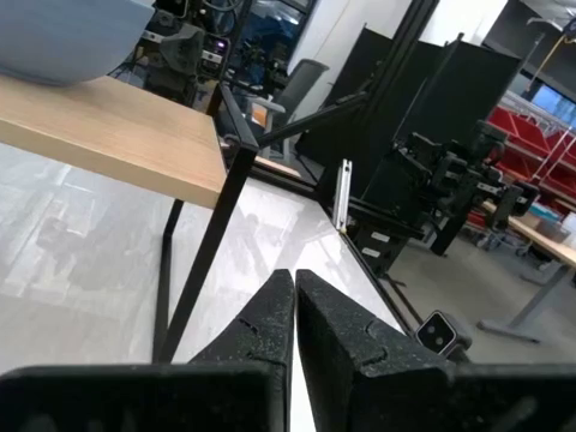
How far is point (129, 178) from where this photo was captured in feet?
0.671

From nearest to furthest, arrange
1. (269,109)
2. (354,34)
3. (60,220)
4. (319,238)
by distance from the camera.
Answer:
(60,220), (319,238), (269,109), (354,34)

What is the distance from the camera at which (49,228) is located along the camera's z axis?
378mm

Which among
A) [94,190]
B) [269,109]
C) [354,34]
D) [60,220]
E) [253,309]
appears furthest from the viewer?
[354,34]

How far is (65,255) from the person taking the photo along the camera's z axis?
0.355 m

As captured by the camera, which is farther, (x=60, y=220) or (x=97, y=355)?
(x=60, y=220)

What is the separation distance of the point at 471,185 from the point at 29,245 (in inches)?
32.74

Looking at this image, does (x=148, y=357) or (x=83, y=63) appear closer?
(x=83, y=63)

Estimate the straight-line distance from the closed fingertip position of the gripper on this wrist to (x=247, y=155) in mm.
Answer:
121

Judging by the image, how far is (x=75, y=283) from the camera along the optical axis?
1.075 feet

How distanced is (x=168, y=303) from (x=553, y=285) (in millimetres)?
3735

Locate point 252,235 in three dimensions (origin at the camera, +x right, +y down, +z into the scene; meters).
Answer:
(-0.053, 0.029, 0.570)

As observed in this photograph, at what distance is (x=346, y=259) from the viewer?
2.100 ft

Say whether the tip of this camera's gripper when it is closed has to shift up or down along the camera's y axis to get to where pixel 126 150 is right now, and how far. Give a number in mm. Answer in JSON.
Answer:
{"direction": "up", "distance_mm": 57}

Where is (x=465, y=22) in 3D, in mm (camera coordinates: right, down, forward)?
(1595, -1757, 3648)

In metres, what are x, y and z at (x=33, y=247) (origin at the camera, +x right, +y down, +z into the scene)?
(-0.237, 0.030, 0.342)

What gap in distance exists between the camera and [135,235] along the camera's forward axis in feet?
1.436

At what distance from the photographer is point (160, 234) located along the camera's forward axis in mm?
466

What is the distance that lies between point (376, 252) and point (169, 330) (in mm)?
730

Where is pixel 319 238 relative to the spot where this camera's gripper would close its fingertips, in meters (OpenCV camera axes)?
(0.052, 0.018, 0.572)

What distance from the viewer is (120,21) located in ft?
0.782

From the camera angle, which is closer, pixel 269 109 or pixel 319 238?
pixel 319 238

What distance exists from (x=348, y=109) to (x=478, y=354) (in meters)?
2.690

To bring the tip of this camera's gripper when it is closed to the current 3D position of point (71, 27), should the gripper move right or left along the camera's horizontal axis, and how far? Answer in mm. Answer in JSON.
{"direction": "left", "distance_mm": 129}

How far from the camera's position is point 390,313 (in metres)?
0.537

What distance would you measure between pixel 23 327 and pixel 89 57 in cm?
19.7

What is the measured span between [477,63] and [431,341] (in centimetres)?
262.5
